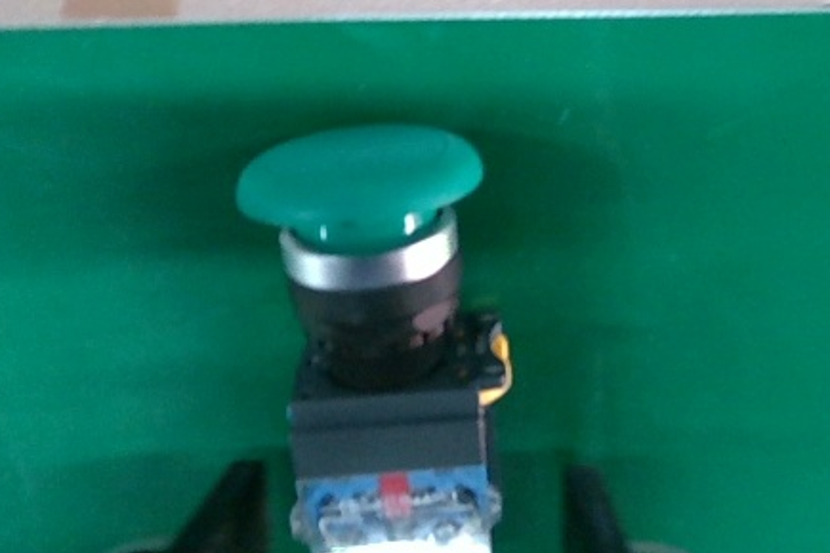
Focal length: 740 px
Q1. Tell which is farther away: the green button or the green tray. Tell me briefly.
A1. My answer is the green tray.

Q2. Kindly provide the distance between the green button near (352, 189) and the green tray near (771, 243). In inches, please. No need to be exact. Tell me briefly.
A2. Best guess: 3 inches.

